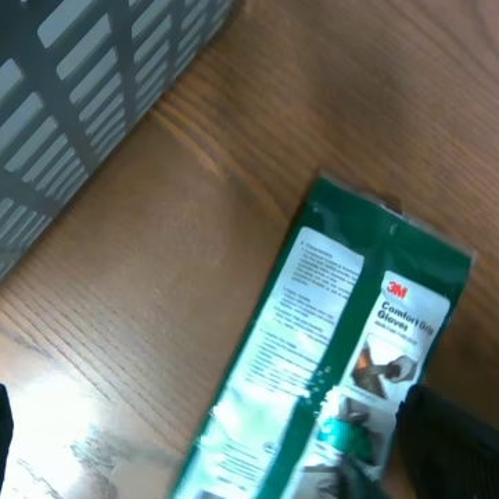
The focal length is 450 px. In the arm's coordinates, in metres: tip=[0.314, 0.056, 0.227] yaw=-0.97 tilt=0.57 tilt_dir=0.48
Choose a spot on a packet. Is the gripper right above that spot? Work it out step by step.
Packet: pixel (369, 276)
Going straight down, the gripper lands at: (173, 332)
Gap right in the picture ≈ 0.144 m
Gap up in the picture ≈ 0.042 m
Picture right, in the arm's axes = (cos(yaw), sin(yaw)) = (cos(-0.97), sin(-0.97)) = (0.565, -0.825)
Picture up, in the arm's axes = (-sin(yaw), cos(yaw)) = (0.825, 0.565)
Move = gap right · picture right + gap up · picture up = 0.144 · (0.565, -0.825) + 0.042 · (0.825, 0.565) = (0.116, -0.095) m
Goal = tip + move = (0.314, 0.056) + (0.116, -0.095) = (0.430, -0.039) m
Distance to move = √(0.116² + (-0.095)²) = 0.150 m
Lined up (within 0.02 m)? 0.150 ≥ 0.02, so no
